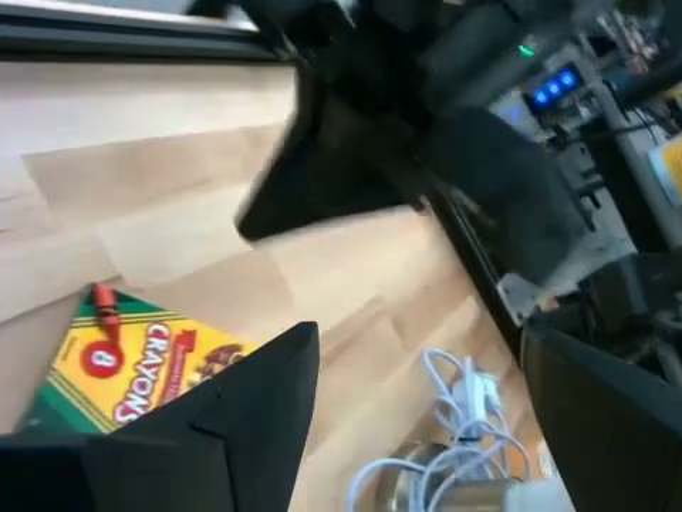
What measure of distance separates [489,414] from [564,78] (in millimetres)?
3882

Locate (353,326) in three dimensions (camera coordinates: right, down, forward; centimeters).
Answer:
(1.0, 5.3, 34.8)

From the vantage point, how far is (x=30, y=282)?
0.732 feet

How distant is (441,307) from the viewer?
0.432m

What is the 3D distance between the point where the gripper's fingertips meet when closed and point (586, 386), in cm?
4.0

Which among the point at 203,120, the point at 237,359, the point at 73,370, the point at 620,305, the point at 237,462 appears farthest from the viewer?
the point at 620,305

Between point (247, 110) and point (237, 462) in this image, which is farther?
point (247, 110)

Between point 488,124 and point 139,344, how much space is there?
192mm

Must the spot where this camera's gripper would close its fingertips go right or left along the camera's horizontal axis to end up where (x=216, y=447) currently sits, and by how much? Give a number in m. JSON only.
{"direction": "left", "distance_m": 0.035}

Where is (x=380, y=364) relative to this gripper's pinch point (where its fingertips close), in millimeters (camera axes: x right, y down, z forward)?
(11, 63, 242)

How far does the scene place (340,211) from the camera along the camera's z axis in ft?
0.649

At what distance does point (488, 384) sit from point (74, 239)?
0.324m

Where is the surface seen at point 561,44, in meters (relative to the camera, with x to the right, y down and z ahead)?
(0.086, -0.082, 0.172)

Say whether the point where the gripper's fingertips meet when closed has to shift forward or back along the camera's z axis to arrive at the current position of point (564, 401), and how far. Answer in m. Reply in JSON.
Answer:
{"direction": "back", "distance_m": 0.025}

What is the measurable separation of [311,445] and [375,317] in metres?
0.116

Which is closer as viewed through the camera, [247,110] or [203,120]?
[203,120]

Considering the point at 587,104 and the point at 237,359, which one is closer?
the point at 237,359

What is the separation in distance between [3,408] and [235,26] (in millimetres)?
300

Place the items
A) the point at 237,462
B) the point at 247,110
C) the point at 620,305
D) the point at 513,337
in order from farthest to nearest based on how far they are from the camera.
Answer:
1. the point at 513,337
2. the point at 620,305
3. the point at 247,110
4. the point at 237,462

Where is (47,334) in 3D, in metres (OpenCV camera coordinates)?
(-0.133, 0.036, 0.220)

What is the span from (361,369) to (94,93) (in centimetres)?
24.6

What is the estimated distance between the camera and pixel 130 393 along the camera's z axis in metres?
0.222

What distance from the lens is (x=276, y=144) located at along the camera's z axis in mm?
368

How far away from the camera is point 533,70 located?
175 millimetres

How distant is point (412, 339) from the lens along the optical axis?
1.271 ft

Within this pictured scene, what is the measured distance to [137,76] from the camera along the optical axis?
1.005 feet

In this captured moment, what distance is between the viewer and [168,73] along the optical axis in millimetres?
323
